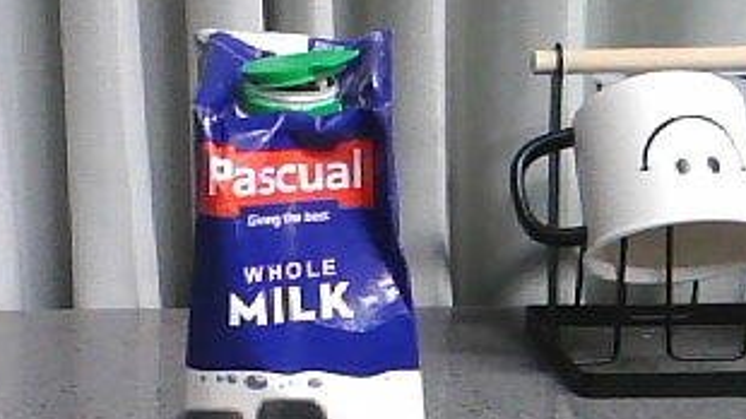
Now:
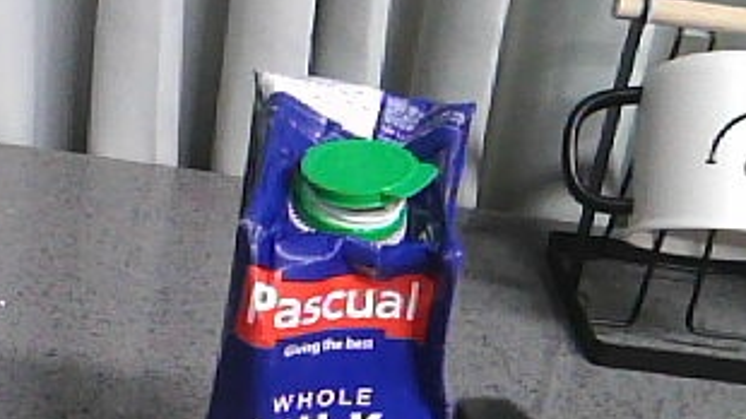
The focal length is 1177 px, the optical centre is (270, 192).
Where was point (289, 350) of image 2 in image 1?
[252, 220]
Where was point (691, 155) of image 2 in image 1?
[627, 165]
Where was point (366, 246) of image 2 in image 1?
[307, 117]
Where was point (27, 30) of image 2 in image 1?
[5, 199]
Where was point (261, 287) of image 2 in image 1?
[217, 161]
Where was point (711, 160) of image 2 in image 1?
[645, 166]
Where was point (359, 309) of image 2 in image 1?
[311, 182]
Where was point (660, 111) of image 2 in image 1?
[592, 139]
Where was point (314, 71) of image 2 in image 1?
hidden
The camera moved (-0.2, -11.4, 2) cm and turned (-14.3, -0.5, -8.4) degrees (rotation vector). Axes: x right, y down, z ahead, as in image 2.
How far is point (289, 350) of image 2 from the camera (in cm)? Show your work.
Match in image 1: (252, 220)
Lens distortion: small
Corrected for the turn = (252, 220) rotated by (14.3, 0.5, 8.4) degrees = (280, -80)
Parallax in y = -80 - 350 = -430 px
Pixels from centre = -80 - 192 = -272 px
Depth = (focal length * move down - pixels from centre * move ahead) / parallax = (1177 * (-11.4) - (-272) * 2) / (-430) = (-13417.8 - (-544)) / (-430) = -12873.8 / (-430) = 29.9 cm
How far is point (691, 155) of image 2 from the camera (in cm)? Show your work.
Match in image 1: (627, 165)
Lens distortion: small
Corrected for the turn = (627, 165) rotated by (14.3, 0.5, 8.4) degrees = (672, -80)
Parallax in y = -80 - 155 = -235 px
Pixels from centre = -80 - 192 = -272 px
Depth = (focal length * move down - pixels from centre * move ahead) / parallax = (1177 * (-11.4) - (-272) * 2) / (-235) = (-13417.8 - (-544)) / (-235) = -12873.8 / (-235) = 54.8 cm
